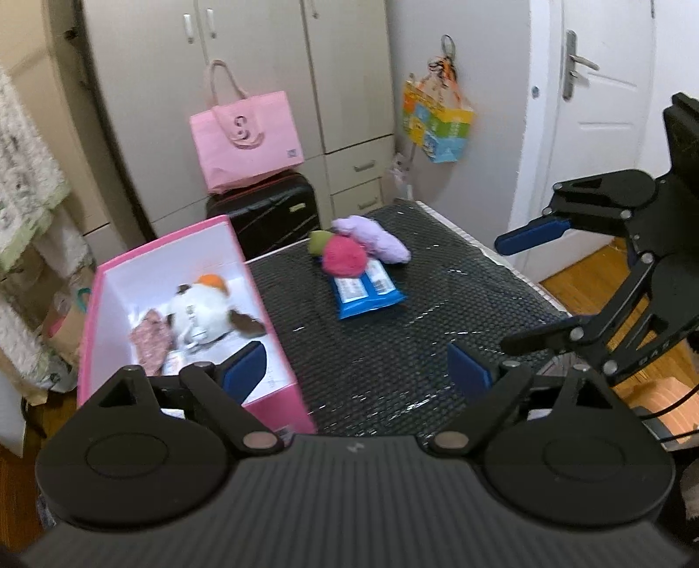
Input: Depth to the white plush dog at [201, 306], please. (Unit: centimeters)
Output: 34.8 cm
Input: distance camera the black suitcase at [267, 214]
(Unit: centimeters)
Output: 96.2 cm
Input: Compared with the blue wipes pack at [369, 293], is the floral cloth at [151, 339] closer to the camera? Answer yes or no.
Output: yes
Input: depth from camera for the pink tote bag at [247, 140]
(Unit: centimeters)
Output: 90.4 cm
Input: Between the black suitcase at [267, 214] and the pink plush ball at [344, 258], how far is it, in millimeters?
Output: 618 mm
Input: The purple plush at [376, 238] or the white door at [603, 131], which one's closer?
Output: the purple plush
